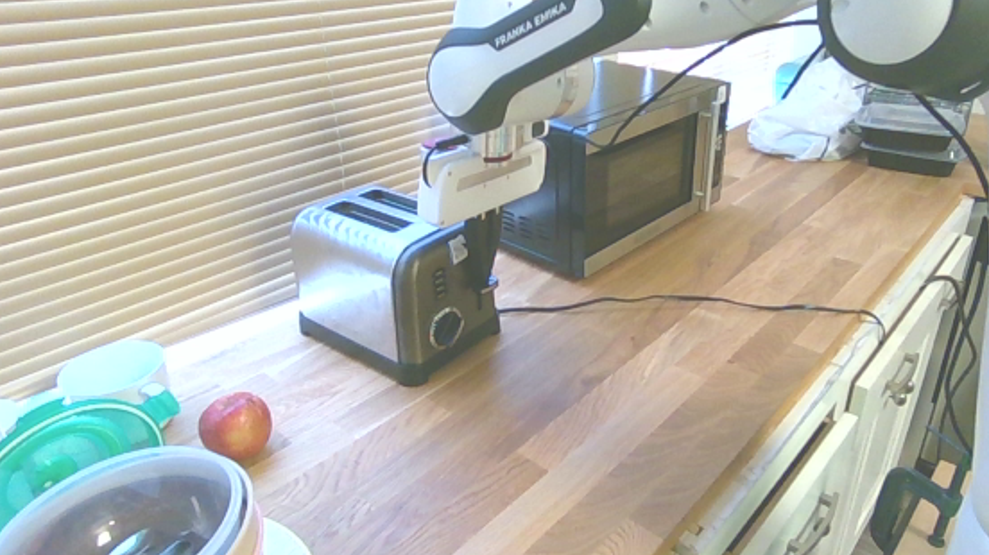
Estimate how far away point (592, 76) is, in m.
0.748
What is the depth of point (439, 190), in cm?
79.1
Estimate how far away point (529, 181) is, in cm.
92.4
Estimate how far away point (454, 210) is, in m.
0.820
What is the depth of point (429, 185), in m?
0.796
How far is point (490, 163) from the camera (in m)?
0.838
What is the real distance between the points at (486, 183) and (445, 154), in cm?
7.1
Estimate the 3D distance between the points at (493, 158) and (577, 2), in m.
0.289
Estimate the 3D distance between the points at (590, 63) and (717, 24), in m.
0.202
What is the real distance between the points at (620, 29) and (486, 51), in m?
0.136
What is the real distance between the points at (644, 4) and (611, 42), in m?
0.040
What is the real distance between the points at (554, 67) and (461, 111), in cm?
11.2
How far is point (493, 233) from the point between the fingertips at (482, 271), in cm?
5.6
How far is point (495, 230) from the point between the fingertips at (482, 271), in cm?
6.0
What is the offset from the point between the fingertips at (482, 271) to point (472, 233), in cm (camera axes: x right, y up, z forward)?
-0.9, 4.6, -3.8
